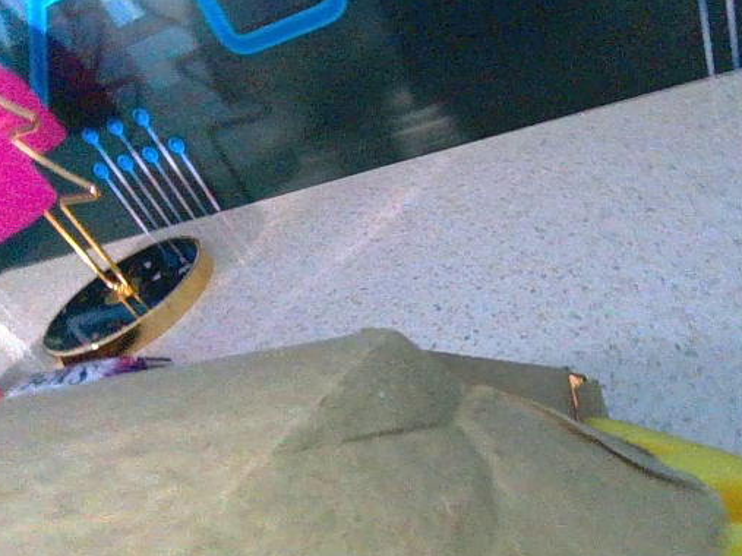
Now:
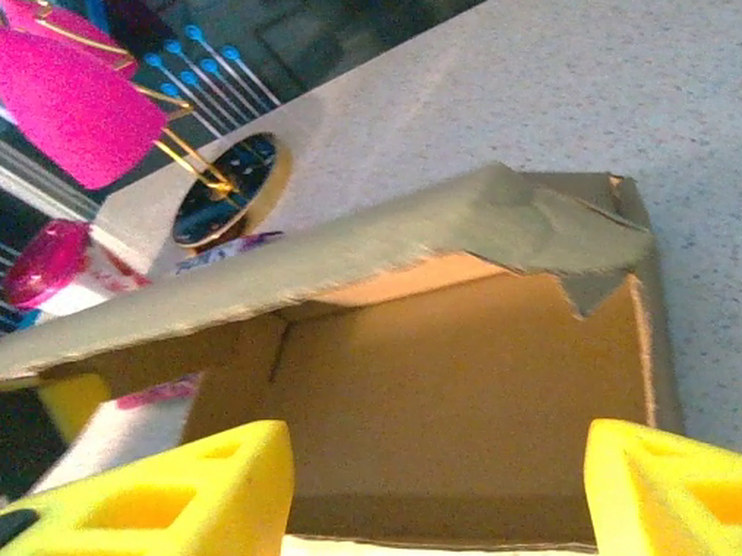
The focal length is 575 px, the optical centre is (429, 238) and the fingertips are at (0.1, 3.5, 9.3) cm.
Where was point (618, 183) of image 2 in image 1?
[579, 384]
